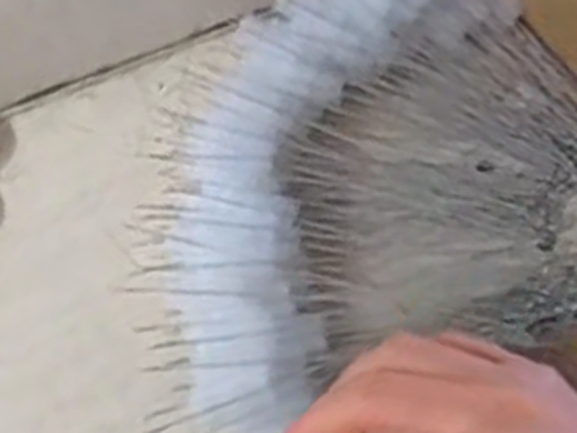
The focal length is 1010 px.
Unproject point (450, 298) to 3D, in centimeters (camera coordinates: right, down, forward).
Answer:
(8.7, 4.4, 54.3)

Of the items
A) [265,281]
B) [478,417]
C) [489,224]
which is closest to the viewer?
[478,417]

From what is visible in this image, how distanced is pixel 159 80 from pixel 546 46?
24.9 cm

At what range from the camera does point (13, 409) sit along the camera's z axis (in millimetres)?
534

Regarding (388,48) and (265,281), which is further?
(388,48)

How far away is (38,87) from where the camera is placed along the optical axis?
2.107 feet

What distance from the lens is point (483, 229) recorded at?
22.50 inches

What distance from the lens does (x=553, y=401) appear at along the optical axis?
32.2 cm

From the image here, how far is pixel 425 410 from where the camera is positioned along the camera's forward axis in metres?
0.306

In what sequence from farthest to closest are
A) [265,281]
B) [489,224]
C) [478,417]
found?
[489,224] > [265,281] > [478,417]

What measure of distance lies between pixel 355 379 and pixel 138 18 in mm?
382

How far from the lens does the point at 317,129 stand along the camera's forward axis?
0.581 m

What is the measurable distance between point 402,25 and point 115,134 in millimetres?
189

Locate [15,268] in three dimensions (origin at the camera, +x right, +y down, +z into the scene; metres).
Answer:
(-0.156, 0.030, 0.581)

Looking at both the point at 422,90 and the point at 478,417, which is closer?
the point at 478,417

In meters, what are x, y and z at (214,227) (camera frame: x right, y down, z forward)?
(-0.038, 0.006, 0.523)

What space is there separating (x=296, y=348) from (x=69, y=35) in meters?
0.257

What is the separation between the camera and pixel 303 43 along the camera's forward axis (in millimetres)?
595

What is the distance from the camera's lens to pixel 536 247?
57.0 cm

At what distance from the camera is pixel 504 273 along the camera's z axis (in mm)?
558

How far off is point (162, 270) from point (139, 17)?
0.665 ft

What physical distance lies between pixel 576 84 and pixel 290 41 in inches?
7.06
